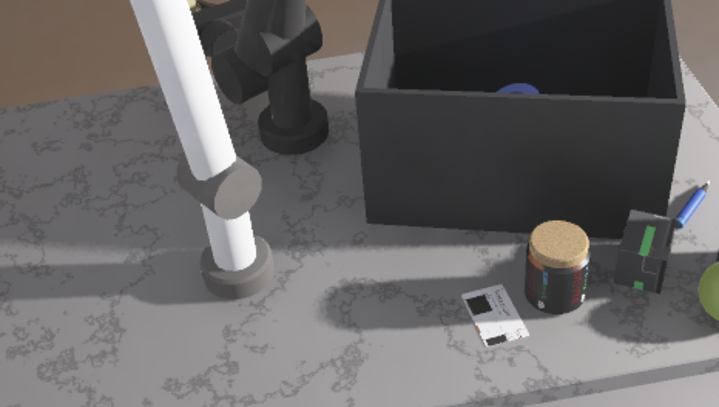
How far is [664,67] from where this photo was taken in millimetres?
1255

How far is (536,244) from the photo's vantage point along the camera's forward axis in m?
1.154

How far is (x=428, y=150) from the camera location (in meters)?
1.231

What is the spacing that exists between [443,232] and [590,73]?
0.328 m

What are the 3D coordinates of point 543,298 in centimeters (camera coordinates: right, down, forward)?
(21.7, 11.1, 117.9)

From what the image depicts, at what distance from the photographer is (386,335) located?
3.915 feet

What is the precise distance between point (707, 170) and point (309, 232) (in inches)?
21.65

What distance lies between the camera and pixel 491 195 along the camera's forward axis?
126.5cm

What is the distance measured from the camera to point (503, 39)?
4.587 ft

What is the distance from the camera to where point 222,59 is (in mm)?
1378

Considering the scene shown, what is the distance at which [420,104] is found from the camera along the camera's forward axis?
3.883 ft

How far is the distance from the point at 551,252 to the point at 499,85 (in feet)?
1.266

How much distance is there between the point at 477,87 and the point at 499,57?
0.061 metres

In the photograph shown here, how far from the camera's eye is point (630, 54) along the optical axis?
4.540 ft

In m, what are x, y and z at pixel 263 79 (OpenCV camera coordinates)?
(-0.136, -0.175, 1.393)

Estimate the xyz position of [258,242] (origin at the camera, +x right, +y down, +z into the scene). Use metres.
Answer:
(-0.129, 0.050, 1.273)
